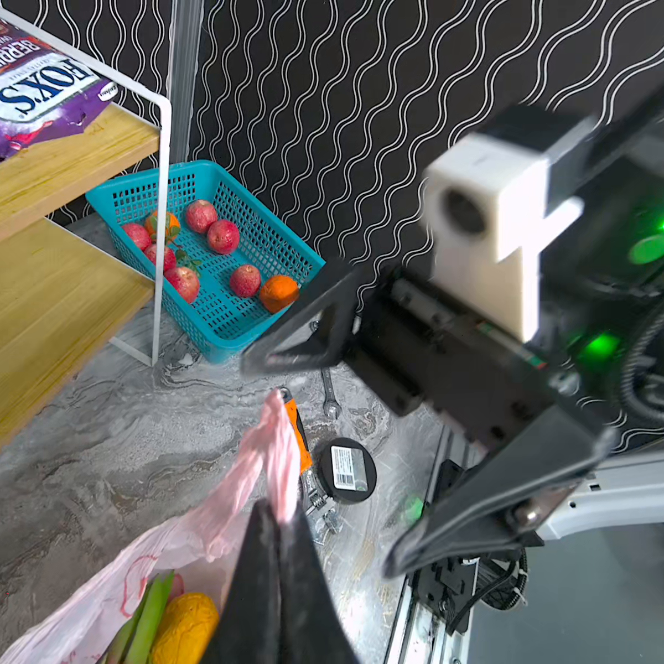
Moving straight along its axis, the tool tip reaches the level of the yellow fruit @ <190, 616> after 3in.
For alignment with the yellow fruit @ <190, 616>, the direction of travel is left.
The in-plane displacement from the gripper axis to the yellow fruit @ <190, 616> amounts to 3in to the left and 9in down.
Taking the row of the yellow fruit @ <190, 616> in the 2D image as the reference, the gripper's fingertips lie above it.
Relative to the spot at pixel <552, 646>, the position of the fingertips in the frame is higher.
